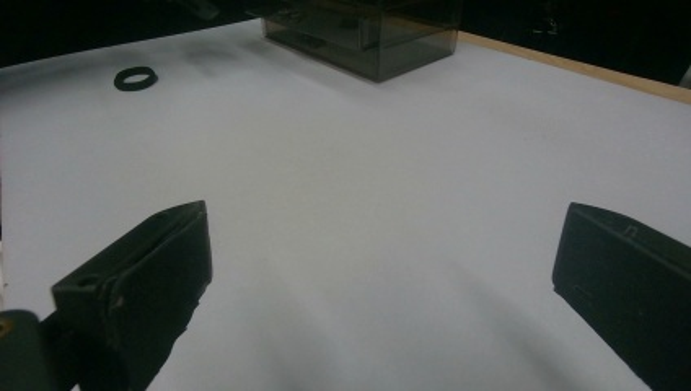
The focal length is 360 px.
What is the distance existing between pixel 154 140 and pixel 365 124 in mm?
179

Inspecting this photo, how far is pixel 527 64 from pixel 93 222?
43.5cm

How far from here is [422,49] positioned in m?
0.387

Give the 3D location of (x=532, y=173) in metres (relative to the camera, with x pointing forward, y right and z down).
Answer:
(0.246, 0.130, -0.015)

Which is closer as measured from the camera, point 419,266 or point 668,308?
point 668,308

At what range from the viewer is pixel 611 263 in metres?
0.077

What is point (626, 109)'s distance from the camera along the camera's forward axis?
31.0 centimetres

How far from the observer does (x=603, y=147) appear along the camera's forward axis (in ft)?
0.876

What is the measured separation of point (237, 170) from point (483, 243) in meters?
0.174

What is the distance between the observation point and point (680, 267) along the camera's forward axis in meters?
0.066

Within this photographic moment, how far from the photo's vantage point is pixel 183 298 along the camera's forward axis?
0.249 ft

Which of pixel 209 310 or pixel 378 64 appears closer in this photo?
pixel 209 310

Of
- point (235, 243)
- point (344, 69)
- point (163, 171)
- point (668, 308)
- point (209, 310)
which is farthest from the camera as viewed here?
point (344, 69)

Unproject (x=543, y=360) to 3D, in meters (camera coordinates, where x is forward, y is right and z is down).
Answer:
(0.147, 0.083, 0.069)

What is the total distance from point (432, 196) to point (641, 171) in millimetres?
149

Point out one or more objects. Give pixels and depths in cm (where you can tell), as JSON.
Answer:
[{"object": "ring", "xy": [134, 79]}, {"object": "box", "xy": [367, 31], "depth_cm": 34.8}]

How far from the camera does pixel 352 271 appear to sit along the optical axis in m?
0.187

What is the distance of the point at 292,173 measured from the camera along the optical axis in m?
0.254
